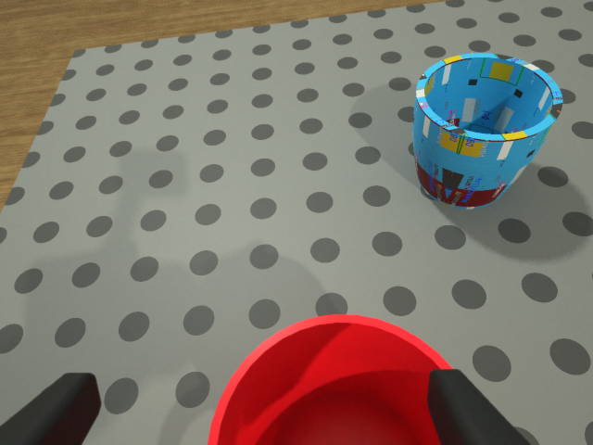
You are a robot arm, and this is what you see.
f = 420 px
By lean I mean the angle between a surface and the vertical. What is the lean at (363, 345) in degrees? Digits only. 0
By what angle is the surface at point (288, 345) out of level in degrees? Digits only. 90
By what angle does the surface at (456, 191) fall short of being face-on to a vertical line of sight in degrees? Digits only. 79
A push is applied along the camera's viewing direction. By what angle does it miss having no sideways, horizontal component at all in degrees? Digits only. 36
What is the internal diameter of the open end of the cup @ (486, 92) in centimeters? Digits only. 6.9
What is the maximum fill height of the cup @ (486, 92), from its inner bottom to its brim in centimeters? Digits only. 6.8
